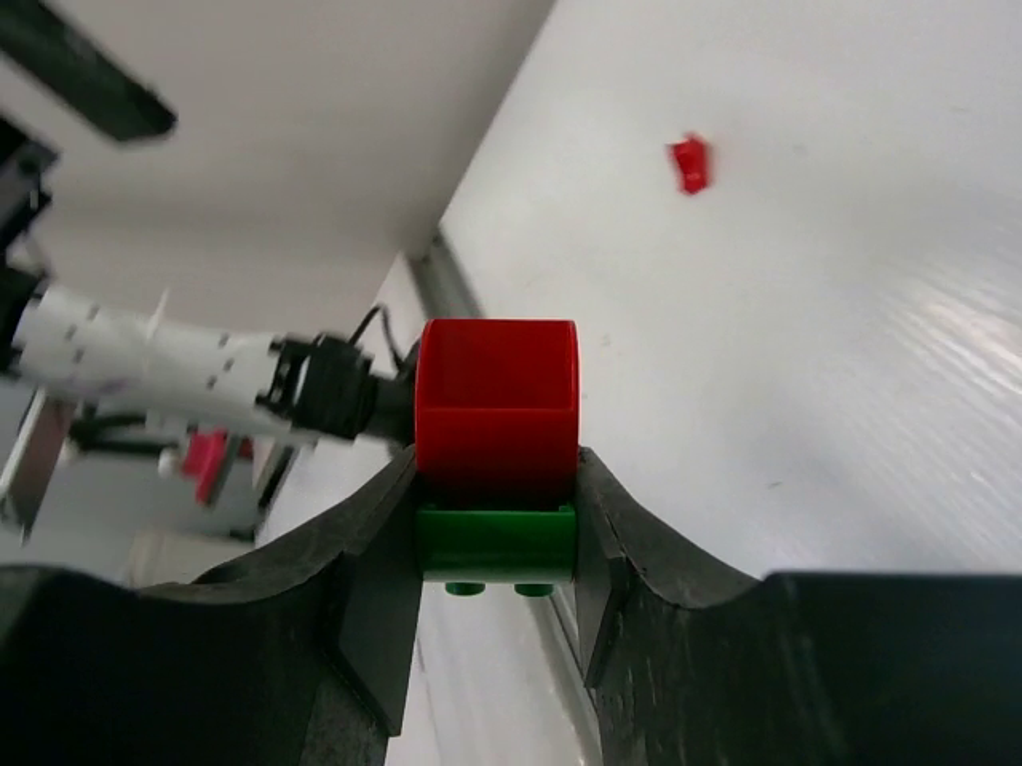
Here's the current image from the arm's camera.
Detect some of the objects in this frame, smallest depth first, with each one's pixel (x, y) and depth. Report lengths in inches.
small red object: [497, 402]; 4.9 in
small red object: [690, 157]; 15.1 in
small red object: [205, 458]; 58.3 in

